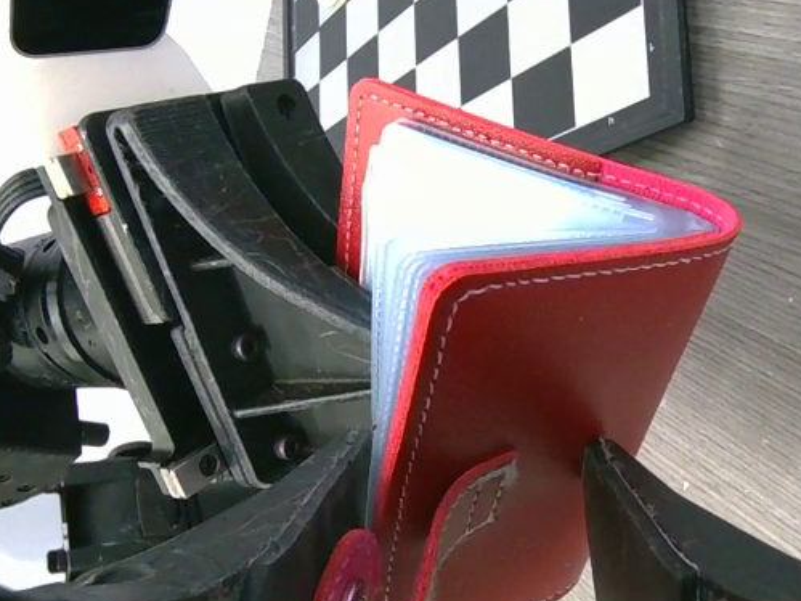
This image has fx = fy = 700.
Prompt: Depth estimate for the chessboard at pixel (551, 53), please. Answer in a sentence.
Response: The camera is 0.291 meters from the chessboard.

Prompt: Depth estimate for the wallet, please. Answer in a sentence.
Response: The camera is 0.105 meters from the wallet.

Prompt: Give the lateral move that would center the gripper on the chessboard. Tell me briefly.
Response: 0.027 meters to the right or so.

